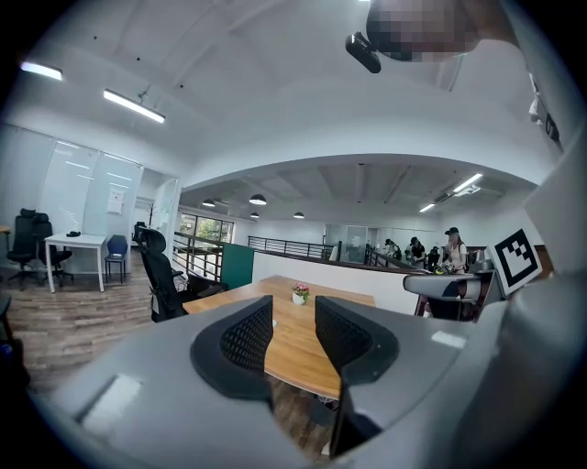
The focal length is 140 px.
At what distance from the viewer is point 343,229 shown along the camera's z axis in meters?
6.39

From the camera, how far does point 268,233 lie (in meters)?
7.31

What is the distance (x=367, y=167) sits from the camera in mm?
3753

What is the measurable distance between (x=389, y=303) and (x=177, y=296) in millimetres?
1722

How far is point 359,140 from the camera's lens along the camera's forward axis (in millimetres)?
1270

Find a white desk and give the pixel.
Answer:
(78,241)

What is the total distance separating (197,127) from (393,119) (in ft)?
12.65

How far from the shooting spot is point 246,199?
636.4 cm

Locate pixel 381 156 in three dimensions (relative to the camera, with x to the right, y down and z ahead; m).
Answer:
(0.881, -0.779, 1.202)

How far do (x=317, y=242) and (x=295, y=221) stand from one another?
158.5 cm

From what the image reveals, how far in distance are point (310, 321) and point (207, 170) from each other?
311.1cm

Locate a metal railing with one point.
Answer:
(285, 245)

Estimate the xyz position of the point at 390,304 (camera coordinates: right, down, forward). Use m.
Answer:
(0.834, 0.656, 1.002)

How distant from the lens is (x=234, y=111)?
89.67 inches

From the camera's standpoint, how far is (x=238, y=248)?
178.1 cm

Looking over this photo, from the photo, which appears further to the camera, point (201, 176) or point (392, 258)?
point (201, 176)

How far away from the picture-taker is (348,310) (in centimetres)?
7.2

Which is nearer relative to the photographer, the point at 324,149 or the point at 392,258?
the point at 324,149
